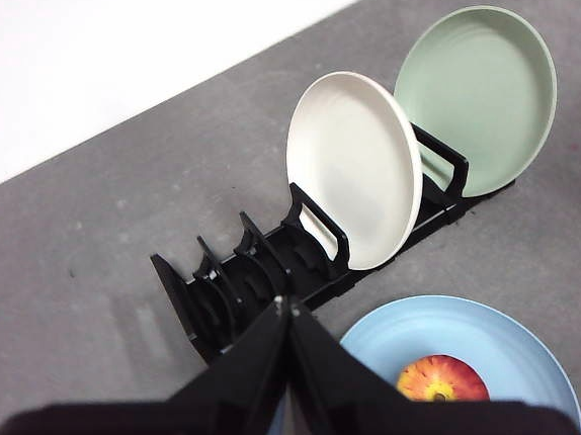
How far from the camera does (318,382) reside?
0.275ft

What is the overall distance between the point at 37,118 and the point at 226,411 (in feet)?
2.629

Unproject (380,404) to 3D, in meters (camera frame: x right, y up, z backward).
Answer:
(0.011, -0.024, -0.058)

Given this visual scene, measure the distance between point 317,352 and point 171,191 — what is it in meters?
0.598

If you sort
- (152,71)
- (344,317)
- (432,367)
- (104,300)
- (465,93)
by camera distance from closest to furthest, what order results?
(432,367) < (344,317) < (465,93) < (104,300) < (152,71)

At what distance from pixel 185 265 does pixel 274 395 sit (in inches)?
19.03

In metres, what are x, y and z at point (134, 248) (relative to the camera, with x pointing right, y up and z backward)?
(-0.206, -0.041, -0.604)

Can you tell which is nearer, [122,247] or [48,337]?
[48,337]

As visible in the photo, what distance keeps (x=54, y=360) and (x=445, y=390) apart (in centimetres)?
41.3

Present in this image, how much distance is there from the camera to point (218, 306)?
495 mm

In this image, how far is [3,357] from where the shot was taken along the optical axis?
1.728 ft

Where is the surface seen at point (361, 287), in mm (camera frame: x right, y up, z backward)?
(78, -77, -502)

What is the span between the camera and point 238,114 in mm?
756

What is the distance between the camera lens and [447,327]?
44.1 cm

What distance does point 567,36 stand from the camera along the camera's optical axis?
27.84 inches

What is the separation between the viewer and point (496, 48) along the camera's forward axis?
19.23 inches

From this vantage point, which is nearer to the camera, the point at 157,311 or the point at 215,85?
the point at 157,311

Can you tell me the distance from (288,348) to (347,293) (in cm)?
39.7

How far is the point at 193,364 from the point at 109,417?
0.449 meters

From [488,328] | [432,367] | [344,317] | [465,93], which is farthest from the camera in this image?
[465,93]

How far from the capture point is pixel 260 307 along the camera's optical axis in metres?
0.492

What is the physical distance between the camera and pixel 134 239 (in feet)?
2.015

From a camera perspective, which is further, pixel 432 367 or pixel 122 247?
pixel 122 247
